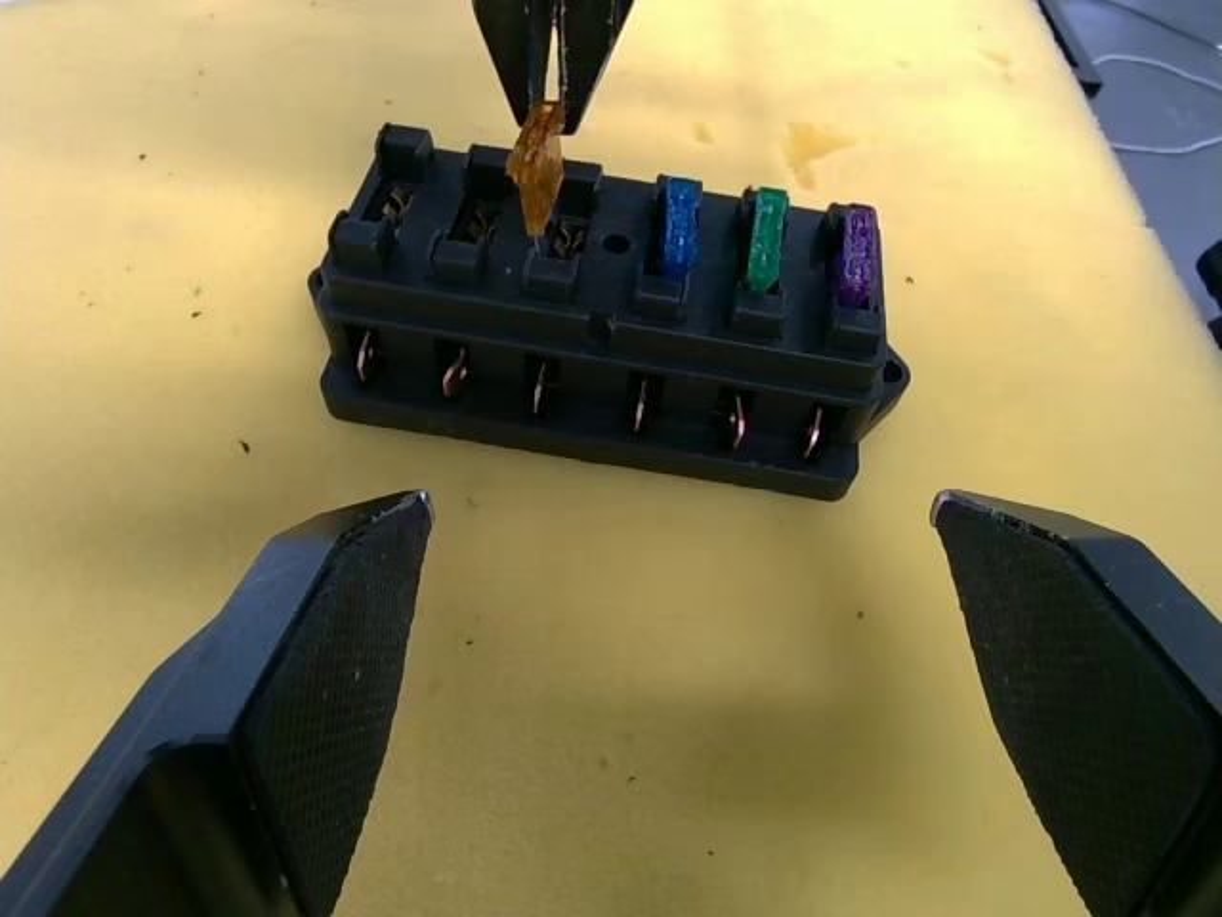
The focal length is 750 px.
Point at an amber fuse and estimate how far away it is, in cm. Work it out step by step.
Location: (539, 172)
Opposite edges: (535, 104), (535, 237)
Span in pixels = 237 - 104 = 133 px
Real span ≈ 2.1 cm
Depth = focal length × real span / span in pixels = 750 × 2.1 / 133 = 11.8 cm
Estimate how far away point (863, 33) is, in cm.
22.4
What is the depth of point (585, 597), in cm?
12.3
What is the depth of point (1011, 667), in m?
0.085
